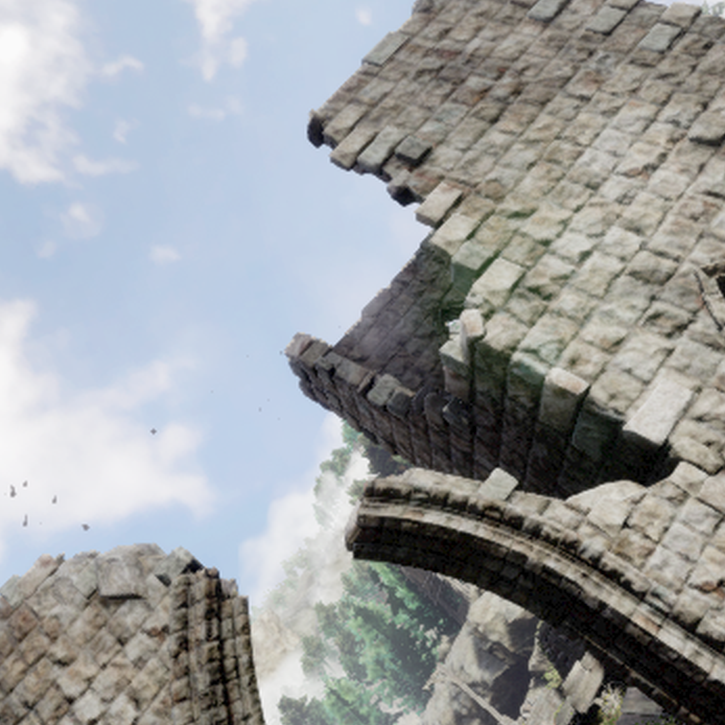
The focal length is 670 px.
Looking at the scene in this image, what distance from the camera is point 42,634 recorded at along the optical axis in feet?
21.7

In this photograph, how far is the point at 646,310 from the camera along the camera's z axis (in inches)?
297

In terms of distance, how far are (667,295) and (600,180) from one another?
1.76 m

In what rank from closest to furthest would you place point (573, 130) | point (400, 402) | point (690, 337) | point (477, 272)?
1. point (690, 337)
2. point (477, 272)
3. point (573, 130)
4. point (400, 402)

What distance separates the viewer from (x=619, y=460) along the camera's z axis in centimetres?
771

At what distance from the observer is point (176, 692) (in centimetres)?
598

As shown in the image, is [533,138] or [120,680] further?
[533,138]

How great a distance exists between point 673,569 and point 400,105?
6.77m

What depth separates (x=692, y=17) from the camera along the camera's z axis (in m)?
9.58

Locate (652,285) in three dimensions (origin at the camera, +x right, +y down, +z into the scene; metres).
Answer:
(3.05, -0.86, 7.69)

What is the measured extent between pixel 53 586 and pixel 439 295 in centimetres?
1000

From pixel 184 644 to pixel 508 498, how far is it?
134 inches

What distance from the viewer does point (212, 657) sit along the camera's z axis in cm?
626

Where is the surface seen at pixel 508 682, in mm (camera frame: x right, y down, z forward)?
(7450, 16922, 37792)

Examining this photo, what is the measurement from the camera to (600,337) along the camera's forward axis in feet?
24.5

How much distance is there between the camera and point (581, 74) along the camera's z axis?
9426 mm

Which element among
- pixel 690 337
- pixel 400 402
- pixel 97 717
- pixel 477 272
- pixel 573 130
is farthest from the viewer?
pixel 400 402

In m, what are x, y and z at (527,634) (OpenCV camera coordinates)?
(8.18, 13.91, 36.64)

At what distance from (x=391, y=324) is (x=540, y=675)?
27854mm

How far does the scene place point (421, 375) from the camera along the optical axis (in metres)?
13.8

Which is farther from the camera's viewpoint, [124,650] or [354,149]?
[354,149]

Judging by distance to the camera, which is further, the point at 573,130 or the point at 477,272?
the point at 573,130

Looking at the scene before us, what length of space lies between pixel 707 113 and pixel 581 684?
20.7m
